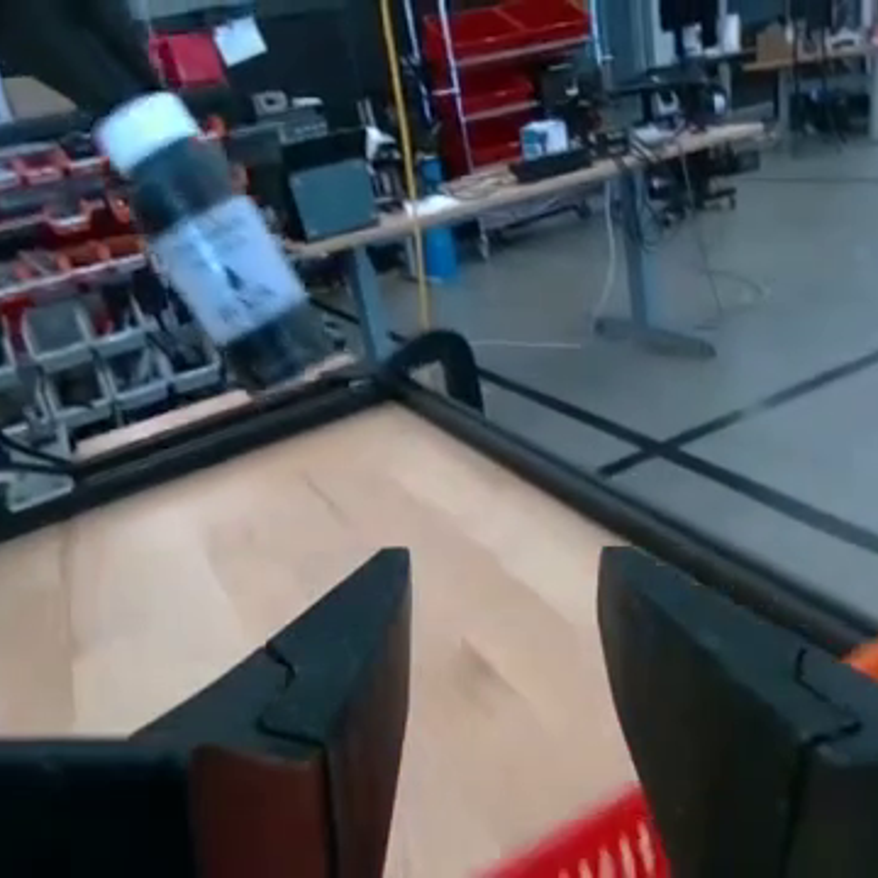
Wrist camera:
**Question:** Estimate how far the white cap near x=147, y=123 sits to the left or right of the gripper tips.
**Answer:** left: 9.4 centimetres

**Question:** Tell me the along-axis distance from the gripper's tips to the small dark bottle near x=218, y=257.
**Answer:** 15.2 centimetres

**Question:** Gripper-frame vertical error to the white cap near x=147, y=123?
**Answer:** up: 6.3 centimetres

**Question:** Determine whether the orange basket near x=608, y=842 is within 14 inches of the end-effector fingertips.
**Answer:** yes

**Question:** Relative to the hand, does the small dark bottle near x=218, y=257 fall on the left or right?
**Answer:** left

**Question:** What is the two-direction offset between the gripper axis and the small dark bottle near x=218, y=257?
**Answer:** left: 7.5 centimetres and up: 2.4 centimetres

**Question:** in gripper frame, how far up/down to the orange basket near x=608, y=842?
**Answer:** down: 12.9 centimetres

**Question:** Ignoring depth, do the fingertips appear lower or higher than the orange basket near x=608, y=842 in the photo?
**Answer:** higher

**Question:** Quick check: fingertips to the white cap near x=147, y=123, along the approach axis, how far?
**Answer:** 15.6 centimetres

